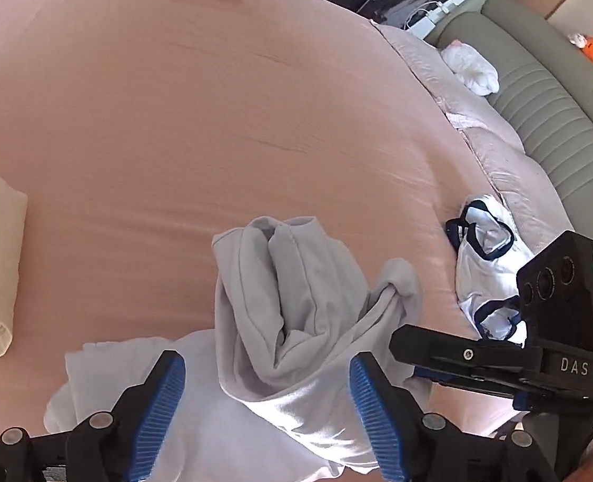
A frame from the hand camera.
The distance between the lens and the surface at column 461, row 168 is 0.626 m.
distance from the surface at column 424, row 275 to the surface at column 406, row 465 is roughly 0.329 m
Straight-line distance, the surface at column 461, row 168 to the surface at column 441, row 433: 0.677 m.
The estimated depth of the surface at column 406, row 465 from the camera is 0.061 m.
